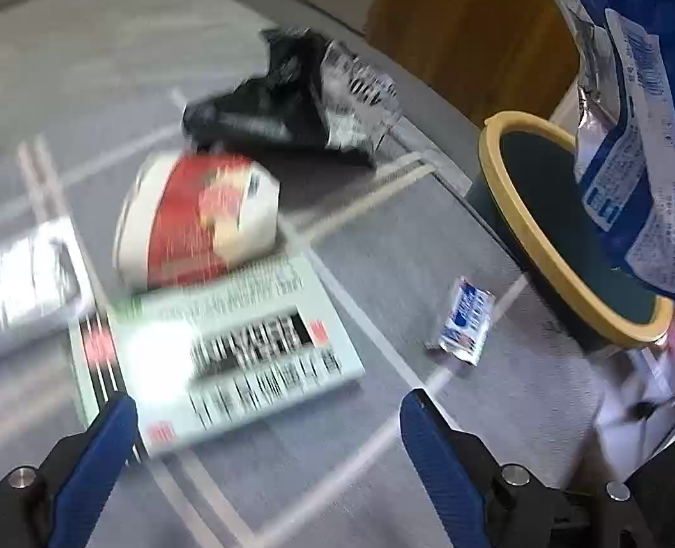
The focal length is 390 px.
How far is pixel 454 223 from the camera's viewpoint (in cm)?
27.4

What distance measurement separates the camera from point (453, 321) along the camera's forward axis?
0.223 meters

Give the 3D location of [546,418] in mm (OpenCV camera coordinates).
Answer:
(136, 86, 211)

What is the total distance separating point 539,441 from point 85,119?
0.385 m

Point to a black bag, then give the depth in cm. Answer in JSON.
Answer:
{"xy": [274, 97], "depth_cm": 23.4}

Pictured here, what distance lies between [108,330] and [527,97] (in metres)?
0.653

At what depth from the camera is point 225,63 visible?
0.724 metres

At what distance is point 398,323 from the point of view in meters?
0.219

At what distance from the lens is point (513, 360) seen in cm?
22.7

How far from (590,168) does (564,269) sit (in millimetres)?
84

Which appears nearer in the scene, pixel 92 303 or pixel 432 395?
pixel 92 303

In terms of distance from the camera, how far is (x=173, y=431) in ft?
0.454

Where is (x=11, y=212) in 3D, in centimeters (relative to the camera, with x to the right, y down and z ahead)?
(-20.1, -4.4, 18.2)

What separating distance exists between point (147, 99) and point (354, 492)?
30.9 centimetres

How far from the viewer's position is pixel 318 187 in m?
0.257

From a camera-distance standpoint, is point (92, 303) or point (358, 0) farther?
point (358, 0)

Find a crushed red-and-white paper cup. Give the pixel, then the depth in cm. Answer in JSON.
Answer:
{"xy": [198, 224], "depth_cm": 18.2}

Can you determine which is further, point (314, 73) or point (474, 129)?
point (474, 129)

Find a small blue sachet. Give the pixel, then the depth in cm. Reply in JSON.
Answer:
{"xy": [466, 320], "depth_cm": 22.7}

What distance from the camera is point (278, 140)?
21.3cm

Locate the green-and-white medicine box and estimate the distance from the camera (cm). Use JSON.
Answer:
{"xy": [223, 352], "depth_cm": 16.3}

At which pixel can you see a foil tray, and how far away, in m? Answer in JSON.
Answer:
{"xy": [13, 295], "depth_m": 0.151}
